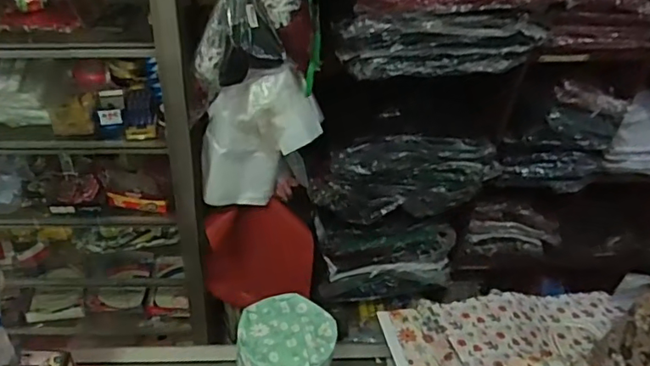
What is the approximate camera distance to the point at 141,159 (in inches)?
54.58

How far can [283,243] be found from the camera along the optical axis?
1.35 m

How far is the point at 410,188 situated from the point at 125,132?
0.66 meters

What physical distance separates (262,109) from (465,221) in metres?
0.67

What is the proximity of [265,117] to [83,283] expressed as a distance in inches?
38.53

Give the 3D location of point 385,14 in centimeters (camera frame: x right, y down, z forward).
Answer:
(9.7, -29.3, 103.7)

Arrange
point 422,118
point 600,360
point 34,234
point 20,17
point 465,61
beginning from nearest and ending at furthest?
point 600,360 → point 20,17 → point 465,61 → point 422,118 → point 34,234

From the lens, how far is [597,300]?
0.93 m

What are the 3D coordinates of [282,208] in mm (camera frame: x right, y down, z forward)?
(-108, 62, 1311)

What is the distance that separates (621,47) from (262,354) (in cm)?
98.9

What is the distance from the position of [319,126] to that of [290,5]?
24.7 cm

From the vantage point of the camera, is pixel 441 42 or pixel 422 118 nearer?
pixel 441 42

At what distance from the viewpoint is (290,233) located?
1342 mm

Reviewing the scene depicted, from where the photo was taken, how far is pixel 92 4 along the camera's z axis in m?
1.06

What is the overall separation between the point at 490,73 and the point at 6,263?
4.786ft

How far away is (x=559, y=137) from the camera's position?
50.54 inches

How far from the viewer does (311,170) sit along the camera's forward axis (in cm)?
129.4

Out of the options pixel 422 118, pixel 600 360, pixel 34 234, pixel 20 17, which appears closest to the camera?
pixel 600 360

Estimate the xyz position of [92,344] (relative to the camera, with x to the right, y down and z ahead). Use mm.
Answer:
(-753, 521, 1647)

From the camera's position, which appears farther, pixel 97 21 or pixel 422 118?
pixel 422 118

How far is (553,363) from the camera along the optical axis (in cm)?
75.1

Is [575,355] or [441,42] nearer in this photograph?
[575,355]

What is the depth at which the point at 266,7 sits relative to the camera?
967 mm
